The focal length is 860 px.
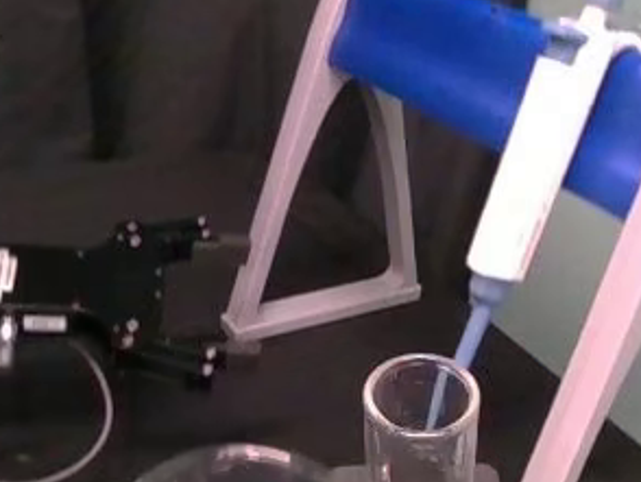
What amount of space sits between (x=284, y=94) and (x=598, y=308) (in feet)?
2.095

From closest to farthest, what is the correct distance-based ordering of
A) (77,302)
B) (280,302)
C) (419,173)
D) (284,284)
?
(77,302) → (280,302) → (284,284) → (419,173)

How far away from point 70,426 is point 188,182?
37.9 cm

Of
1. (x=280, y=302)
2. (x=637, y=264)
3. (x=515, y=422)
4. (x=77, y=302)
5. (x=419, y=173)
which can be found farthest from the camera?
(x=419, y=173)

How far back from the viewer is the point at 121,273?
0.466 meters

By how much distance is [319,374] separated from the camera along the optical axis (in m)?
0.606

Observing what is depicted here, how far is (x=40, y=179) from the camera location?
84.2cm

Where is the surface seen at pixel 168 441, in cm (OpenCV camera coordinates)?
(-9.1, 12.1, 52.7)

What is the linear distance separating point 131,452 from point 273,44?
53.2 cm

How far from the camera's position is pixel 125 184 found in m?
0.848

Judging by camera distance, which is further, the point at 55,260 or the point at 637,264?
the point at 55,260

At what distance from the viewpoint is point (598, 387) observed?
1.214ft

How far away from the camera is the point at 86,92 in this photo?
863mm

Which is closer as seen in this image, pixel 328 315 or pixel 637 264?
pixel 637 264

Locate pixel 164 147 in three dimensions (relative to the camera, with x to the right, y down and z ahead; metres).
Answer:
(-0.169, -0.102, 0.937)

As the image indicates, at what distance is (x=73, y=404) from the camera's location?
1.797 ft

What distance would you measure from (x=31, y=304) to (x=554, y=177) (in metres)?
0.264

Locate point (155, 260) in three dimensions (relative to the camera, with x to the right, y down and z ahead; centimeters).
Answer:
(-9.1, 1.1, 47.9)

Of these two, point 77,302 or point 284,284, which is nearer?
point 77,302

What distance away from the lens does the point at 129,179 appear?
0.860 meters

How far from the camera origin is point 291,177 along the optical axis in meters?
0.585

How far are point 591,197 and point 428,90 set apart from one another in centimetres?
12.9
